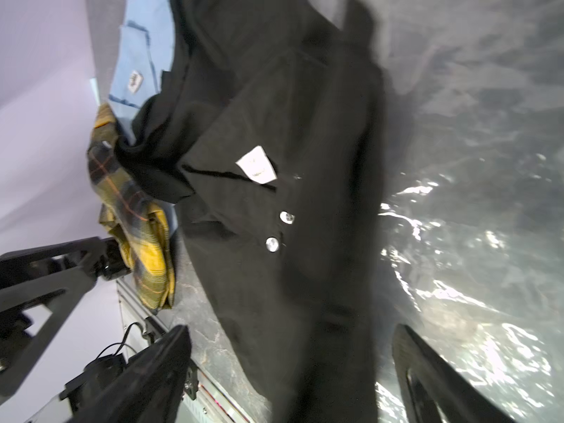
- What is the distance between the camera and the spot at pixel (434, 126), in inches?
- 5 in
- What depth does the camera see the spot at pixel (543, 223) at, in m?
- 0.11 m
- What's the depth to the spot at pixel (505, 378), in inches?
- 5 in
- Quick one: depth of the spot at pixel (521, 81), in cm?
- 11 cm
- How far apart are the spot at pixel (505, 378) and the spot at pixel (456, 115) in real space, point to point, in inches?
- 6 in
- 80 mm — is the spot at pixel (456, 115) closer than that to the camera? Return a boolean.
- False
